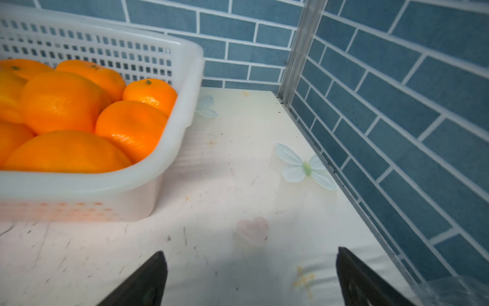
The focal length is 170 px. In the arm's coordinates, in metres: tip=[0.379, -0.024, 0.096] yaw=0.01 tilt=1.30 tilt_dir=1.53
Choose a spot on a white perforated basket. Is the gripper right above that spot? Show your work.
White perforated basket: at (44, 36)
Spot straight below the gripper: (229, 294)
Offset right in the picture ≈ -0.293 m
Offset up in the picture ≈ 0.248 m
Picture right, in the arm's axes = (cos(yaw), sin(yaw)) = (cos(0.01), sin(0.01)) = (1.000, 0.010)
Picture up, in the arm's axes = (-sin(yaw), cos(yaw)) = (-0.010, 1.000)
Move = offset right × picture right + offset up × picture up = -0.293 × (1.000, 0.010) + 0.248 × (-0.010, 1.000) = (-0.295, 0.245) m
Target = tip + move = (0.379, -0.024) + (-0.295, 0.245) = (0.084, 0.221) m
Length of the move = √((-0.295)² + 0.245²) = 0.383 m
Lined up (within 0.02 m)? 0.383 ≥ 0.02, so no
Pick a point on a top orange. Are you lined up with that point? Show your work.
Top orange: at (151, 91)
Spot straight below the gripper: (229, 294)
Offset right in the picture ≈ -0.129 m
Offset up in the picture ≈ 0.190 m
Picture right, in the arm's axes = (cos(yaw), sin(yaw)) = (cos(0.01), sin(0.01)) = (1.000, 0.010)
Picture up, in the arm's axes = (-sin(yaw), cos(yaw)) = (-0.010, 1.000)
Move = offset right × picture right + offset up × picture up = -0.129 × (1.000, 0.010) + 0.190 × (-0.010, 1.000) = (-0.131, 0.189) m
Target = tip + move = (0.379, -0.024) + (-0.131, 0.189) = (0.248, 0.165) m
Length of the move = √((-0.131)² + 0.189²) = 0.230 m
Lined up (within 0.02 m)? 0.230 ≥ 0.02, so no
